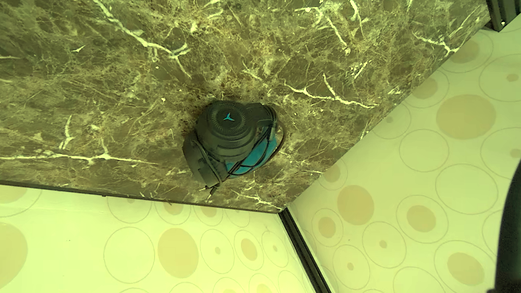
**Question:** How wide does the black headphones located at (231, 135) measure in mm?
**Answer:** roughly 177 millimetres

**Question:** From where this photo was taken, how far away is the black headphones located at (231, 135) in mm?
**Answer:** roughly 393 millimetres

